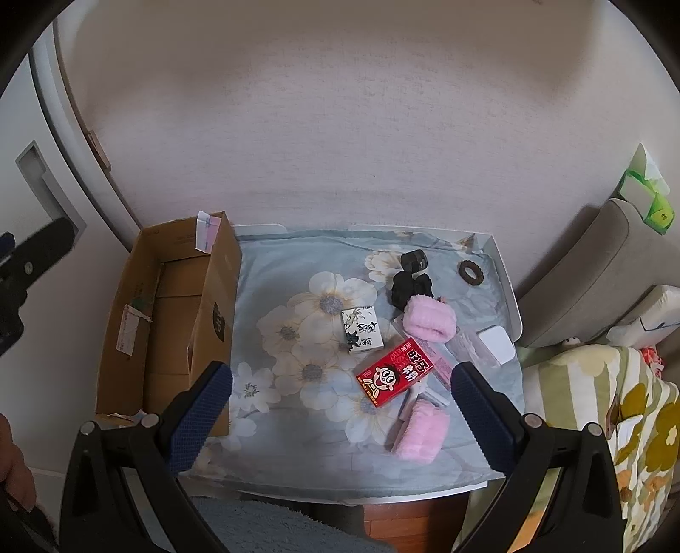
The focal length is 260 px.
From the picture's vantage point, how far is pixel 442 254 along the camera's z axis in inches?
16.38

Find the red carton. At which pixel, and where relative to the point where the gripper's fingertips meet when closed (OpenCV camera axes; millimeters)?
[395, 373], offset (65, 62, 158)

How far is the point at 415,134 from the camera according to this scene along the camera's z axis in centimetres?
27.2

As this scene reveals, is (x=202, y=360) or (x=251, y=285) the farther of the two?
(x=251, y=285)

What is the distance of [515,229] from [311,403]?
0.420 meters

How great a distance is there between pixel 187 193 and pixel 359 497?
19.97 inches

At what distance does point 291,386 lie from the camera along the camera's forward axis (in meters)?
0.316

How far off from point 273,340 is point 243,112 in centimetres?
30.4

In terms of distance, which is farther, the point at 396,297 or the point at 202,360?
the point at 396,297

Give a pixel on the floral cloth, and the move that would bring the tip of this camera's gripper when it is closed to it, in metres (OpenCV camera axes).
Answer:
(298, 255), offset (-0.066, -0.090, 0.287)

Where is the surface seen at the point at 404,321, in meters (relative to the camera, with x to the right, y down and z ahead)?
(0.083, 0.040, 0.318)

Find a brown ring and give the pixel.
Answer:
(471, 270)

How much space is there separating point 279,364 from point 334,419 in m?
0.101

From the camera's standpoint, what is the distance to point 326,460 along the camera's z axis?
270 millimetres

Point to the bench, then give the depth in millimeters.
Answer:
(506, 289), 354 millimeters

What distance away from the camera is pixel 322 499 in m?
0.246

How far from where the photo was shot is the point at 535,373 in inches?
17.06

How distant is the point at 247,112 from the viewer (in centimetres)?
25.4

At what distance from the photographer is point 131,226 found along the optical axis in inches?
15.05

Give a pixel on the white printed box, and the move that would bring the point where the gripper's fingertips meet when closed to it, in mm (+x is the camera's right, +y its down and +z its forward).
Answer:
[361,331], offset (29, 18, 207)

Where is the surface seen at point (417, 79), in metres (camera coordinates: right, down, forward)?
(0.086, -0.229, 0.209)

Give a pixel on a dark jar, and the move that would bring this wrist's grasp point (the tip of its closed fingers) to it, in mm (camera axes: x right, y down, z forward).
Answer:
[415,260], offset (114, -78, 251)
